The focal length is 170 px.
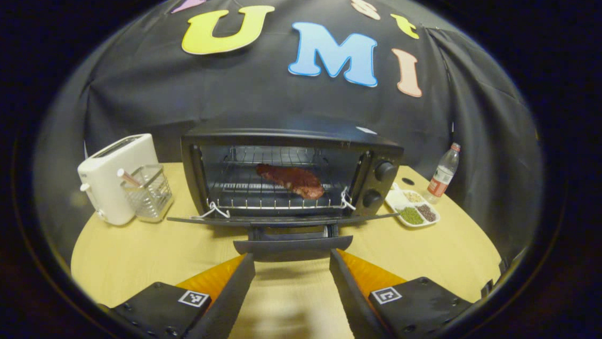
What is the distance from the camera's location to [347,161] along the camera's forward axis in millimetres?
333

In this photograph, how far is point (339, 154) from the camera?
374mm

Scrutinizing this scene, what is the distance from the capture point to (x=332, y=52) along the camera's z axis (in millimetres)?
487

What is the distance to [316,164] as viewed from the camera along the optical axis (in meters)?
0.50

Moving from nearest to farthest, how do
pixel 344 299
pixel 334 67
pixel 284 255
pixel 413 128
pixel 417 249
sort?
pixel 344 299 < pixel 284 255 < pixel 417 249 < pixel 334 67 < pixel 413 128

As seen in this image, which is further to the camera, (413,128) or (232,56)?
(413,128)

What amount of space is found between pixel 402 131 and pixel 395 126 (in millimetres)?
61

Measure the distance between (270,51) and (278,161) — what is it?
43.8 cm

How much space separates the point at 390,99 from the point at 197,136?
745 mm

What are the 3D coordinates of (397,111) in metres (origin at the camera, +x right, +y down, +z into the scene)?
(0.440, -0.302, 0.646)

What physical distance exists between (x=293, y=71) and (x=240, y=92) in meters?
0.20

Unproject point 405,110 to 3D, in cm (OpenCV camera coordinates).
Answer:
(49.8, -32.3, 65.0)

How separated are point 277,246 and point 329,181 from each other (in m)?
0.30

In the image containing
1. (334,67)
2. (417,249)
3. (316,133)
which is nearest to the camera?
(316,133)

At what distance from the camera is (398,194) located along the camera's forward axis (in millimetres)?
456

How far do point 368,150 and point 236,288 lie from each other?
261 millimetres

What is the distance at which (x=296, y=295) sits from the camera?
187 millimetres

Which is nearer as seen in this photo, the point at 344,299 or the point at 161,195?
the point at 344,299

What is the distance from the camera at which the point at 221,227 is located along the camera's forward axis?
29.7 centimetres

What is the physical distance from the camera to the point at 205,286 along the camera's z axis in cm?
7.0

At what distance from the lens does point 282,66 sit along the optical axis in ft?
1.57

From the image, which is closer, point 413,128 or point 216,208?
point 216,208

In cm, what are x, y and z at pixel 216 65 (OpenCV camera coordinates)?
(-26.5, -39.8, 41.0)
